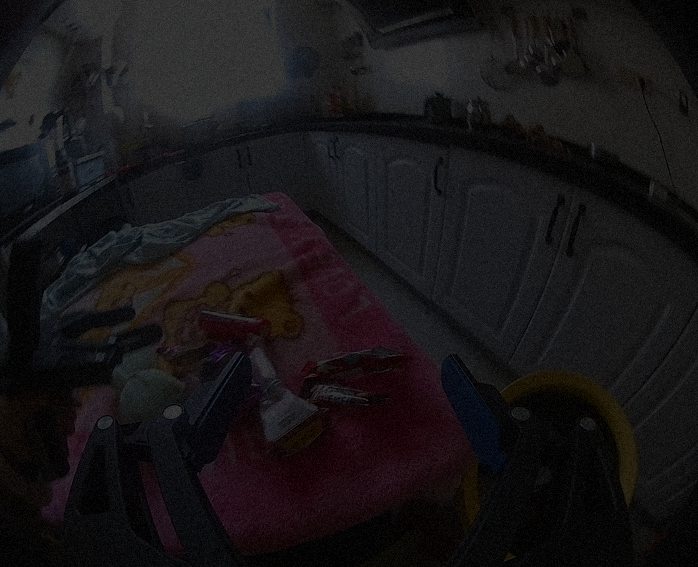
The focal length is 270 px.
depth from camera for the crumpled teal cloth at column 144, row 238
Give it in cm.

Approximately 49.7 centimeters.

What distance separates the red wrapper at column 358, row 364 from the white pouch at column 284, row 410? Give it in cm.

Approximately 8.0 centimeters.

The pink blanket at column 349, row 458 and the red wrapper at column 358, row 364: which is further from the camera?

The red wrapper.

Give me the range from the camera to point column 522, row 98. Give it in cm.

Approximately 74.7 centimeters.

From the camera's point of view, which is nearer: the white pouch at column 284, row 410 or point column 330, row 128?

The white pouch at column 284, row 410.

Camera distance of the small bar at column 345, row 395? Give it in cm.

Approximately 21.6 centimeters.

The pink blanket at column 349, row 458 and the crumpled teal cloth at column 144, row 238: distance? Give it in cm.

Approximately 63.2 centimeters.

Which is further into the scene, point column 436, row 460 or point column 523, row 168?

Point column 523, row 168.

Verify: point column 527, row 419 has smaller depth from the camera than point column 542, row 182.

Yes.

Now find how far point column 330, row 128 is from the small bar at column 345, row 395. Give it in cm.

Approximately 138.5 centimeters.

